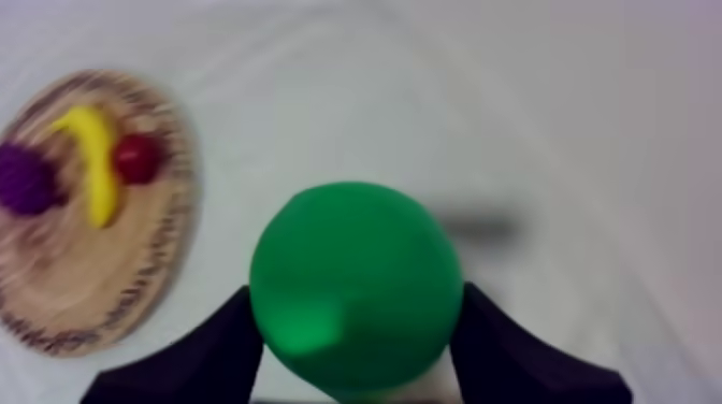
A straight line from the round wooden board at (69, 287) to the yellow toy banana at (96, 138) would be 6 inches long.
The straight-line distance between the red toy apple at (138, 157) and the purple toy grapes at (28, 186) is 5 inches.
